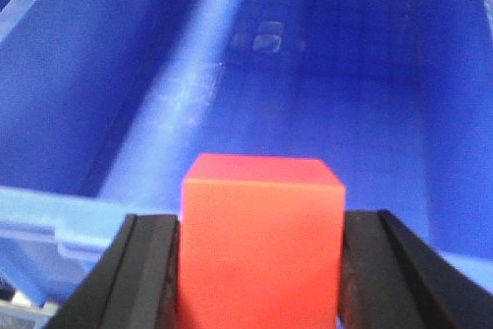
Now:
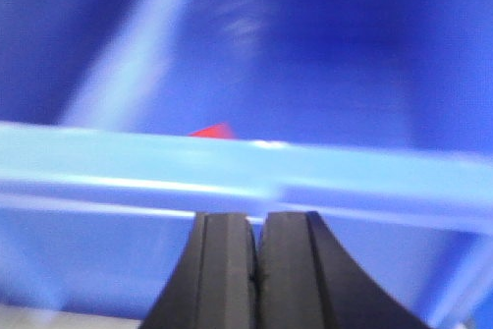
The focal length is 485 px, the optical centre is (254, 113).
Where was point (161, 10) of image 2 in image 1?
[203, 42]
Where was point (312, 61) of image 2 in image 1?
[340, 98]
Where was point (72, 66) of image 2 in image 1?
[126, 97]
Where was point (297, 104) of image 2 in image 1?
[325, 140]
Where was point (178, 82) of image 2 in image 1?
[219, 114]
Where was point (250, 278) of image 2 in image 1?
on the gripper
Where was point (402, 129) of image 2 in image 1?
[418, 168]
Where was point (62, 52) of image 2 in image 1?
[119, 86]
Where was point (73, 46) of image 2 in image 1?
[127, 79]
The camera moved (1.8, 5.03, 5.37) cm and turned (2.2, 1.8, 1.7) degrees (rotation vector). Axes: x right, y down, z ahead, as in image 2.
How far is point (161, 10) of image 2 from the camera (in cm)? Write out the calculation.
Same point in image 1: (203, 42)
Lens distortion: small
With the camera's turn undone = (203, 42) rotated by (-2.2, -1.8, -1.7) degrees = (186, 62)
Disparity in y = 62 - 10 = 52 px
Pixels from centre = 62 - 113 = -51 px
Depth = (focal length * move down - pixels from centre * move ahead) / disparity = (485 * 5.03 - (-51) * 5.37) / 52 = (2439.55 - (-273.87)) / 52 = 2713.42 / 52 = 52.2 cm
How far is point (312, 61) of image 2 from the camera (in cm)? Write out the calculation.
Same point in image 1: (340, 98)
Lens distortion: small
With the camera's turn undone = (340, 98) rotated by (-2.2, -1.8, -1.7) degrees = (324, 114)
Disparity in y = 114 - 61 = 53 px
Pixels from centre = 114 - 113 = 1 px
Depth = (focal length * move down - pixels from centre * move ahead) / disparity = (485 * 5.03 - 1 * 5.37) / 53 = (2439.55 - 5.37) / 53 = 2434.18 / 53 = 45.9 cm
